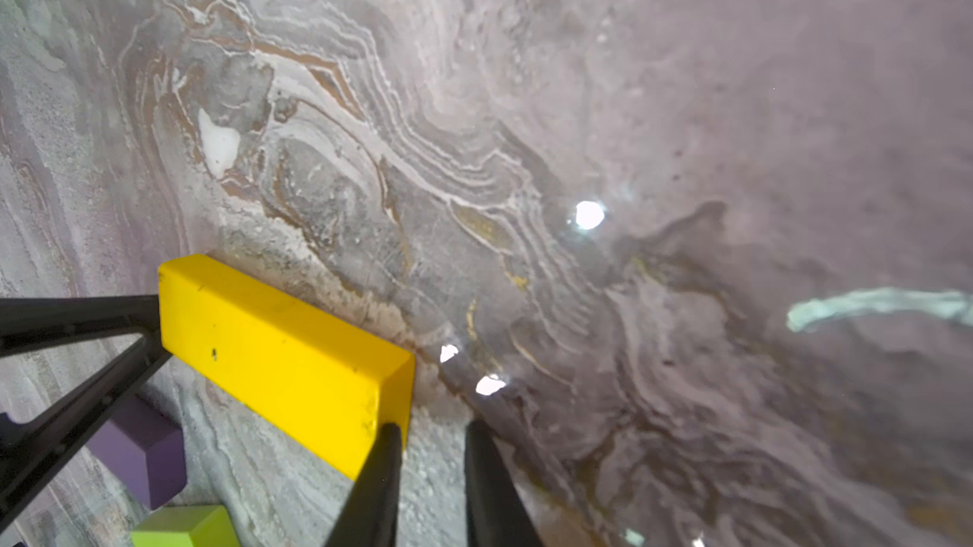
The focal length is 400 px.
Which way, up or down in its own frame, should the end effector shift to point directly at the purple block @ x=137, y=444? Down
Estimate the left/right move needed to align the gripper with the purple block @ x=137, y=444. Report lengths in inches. Left: 4.7 inches
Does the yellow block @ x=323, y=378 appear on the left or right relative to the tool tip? Left
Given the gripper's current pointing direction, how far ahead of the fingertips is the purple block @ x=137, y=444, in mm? 44 millimetres
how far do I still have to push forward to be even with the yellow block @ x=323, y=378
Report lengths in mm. 8 millimetres
